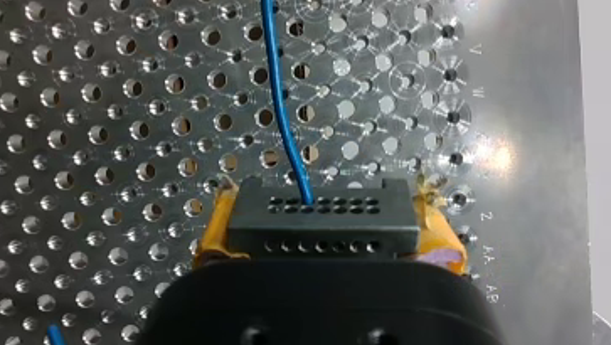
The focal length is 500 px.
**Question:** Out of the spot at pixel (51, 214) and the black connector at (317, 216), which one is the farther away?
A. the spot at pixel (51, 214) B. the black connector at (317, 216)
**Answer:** A

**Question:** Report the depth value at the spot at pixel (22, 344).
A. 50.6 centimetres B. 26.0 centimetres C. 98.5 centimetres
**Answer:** B

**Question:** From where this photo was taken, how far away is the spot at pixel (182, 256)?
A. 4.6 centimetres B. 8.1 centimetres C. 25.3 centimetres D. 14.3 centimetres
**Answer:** C

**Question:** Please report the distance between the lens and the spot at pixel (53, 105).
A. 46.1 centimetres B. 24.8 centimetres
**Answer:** B

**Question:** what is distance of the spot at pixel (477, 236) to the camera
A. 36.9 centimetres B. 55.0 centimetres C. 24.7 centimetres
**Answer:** C

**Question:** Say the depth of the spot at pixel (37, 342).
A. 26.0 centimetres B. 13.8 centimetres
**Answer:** A

